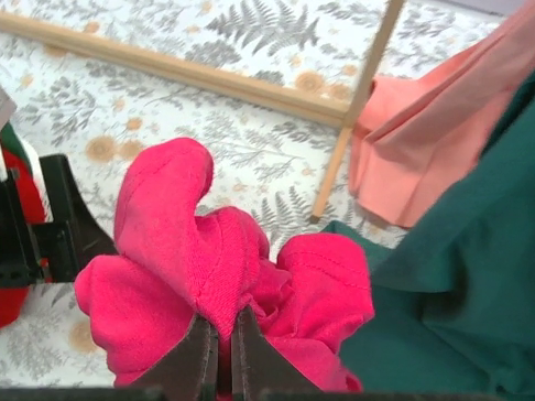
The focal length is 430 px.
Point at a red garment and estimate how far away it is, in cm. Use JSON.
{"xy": [183, 263], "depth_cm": 13.5}
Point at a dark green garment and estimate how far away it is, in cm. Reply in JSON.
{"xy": [479, 291], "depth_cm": 33.5}
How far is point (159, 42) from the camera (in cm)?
60.2
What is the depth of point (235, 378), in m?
0.085
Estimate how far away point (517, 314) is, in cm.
35.5
